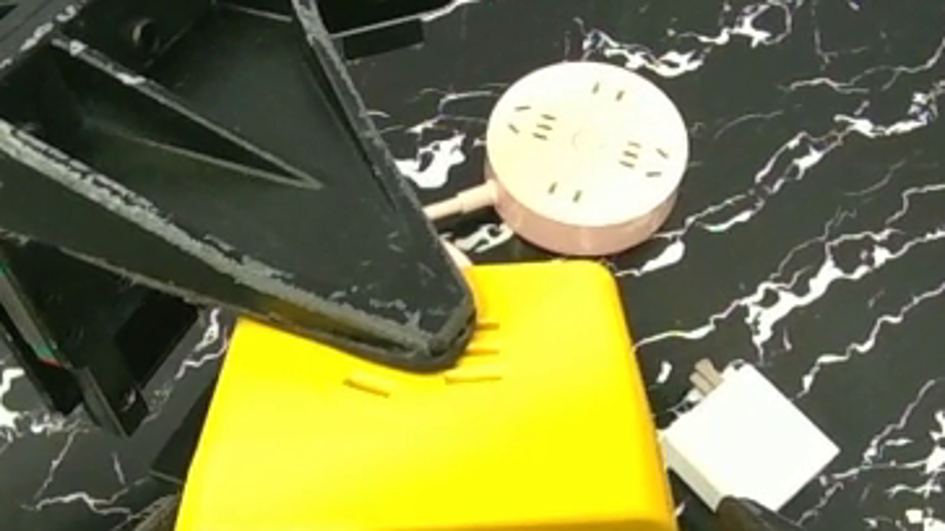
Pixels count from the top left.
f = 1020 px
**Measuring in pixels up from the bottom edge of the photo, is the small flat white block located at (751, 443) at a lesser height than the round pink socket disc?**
yes

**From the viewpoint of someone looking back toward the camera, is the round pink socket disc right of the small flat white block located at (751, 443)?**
yes

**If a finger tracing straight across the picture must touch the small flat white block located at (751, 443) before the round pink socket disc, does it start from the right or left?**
right

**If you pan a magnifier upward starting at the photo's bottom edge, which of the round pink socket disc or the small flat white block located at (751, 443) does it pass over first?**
the small flat white block

